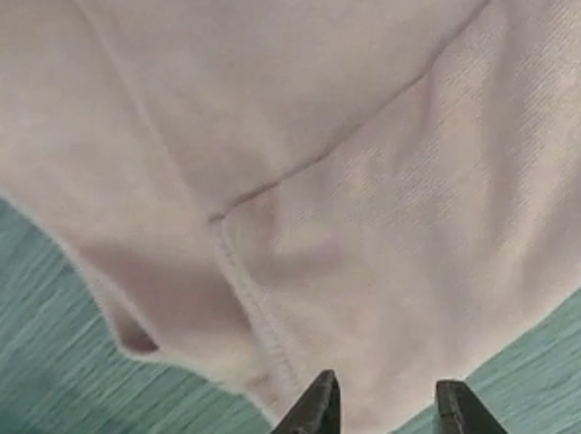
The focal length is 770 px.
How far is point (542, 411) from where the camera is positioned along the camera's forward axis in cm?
20.0

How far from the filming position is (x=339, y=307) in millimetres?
186

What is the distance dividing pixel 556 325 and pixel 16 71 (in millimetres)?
137

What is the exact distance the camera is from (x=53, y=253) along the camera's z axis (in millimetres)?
215

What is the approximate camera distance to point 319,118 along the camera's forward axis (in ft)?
0.557

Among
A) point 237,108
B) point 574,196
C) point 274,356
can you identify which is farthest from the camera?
point 274,356

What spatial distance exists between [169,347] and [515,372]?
0.092 meters

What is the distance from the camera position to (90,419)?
24.9 centimetres

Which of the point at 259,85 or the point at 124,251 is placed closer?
the point at 259,85

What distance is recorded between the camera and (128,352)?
8.31 inches

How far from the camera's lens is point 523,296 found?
0.166 meters

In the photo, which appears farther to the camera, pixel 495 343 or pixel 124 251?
pixel 124 251

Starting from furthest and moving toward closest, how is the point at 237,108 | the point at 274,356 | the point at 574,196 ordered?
the point at 274,356 → the point at 237,108 → the point at 574,196

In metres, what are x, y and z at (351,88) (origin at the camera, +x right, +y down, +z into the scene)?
(0.013, -0.027, 0.165)

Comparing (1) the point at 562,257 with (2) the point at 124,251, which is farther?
(2) the point at 124,251

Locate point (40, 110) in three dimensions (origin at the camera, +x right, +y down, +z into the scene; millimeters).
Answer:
(-54, -23, 183)

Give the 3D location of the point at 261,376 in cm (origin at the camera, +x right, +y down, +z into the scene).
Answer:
(-0.8, 4.3, 20.9)

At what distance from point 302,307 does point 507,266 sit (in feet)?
0.170

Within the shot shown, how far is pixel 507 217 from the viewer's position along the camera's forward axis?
159 millimetres

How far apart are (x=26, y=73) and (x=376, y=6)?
0.077 m

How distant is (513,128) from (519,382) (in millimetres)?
80

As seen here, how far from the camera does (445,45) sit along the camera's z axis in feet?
0.507

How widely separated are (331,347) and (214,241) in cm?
3.9
